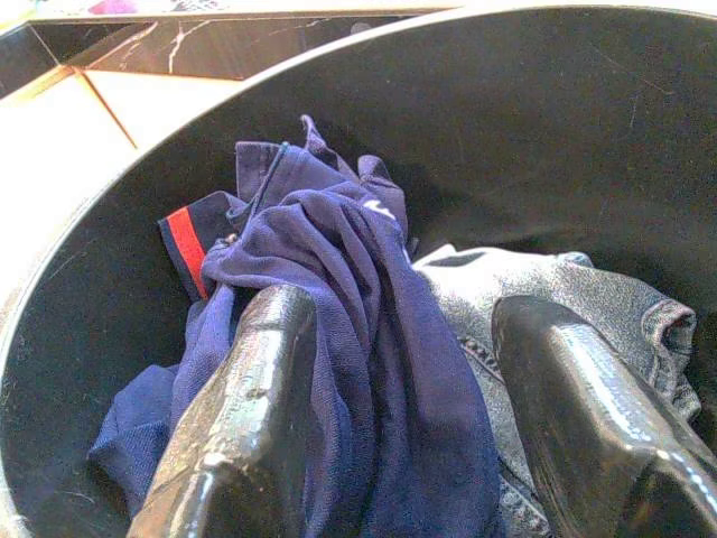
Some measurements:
Prompt: distance from camera to the point at 592,158 in inches? Digits only.
Response: 9.6

Prompt: distance from camera to the point at 118,500 in inches? Digits only.
Response: 6.0

Prompt: distance from camera to the point at 518,177 in inches? Digits only.
Response: 10.6

